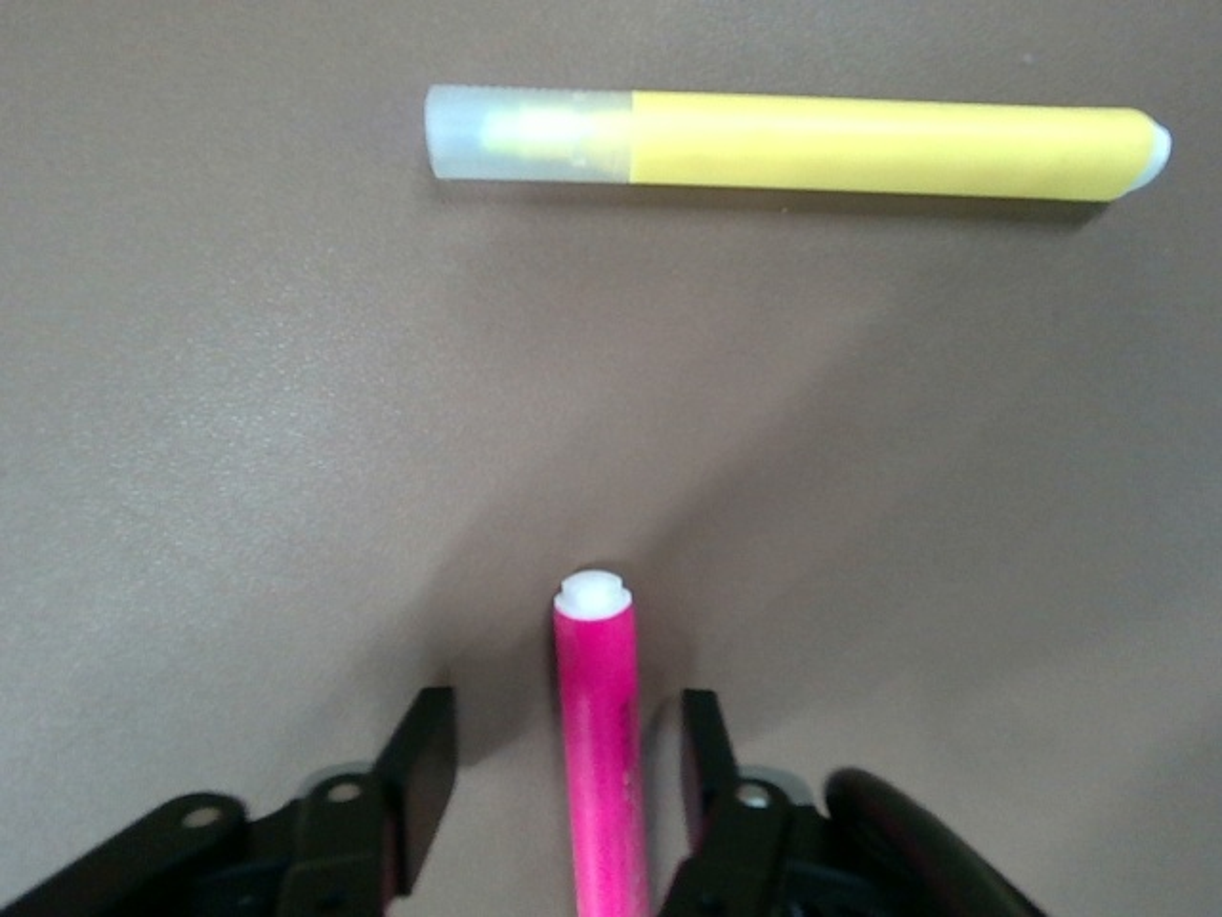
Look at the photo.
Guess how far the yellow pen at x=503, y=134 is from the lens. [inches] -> 5.0 in.
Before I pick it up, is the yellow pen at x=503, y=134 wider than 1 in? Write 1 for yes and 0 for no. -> 0
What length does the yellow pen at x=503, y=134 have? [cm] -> 13.2 cm.
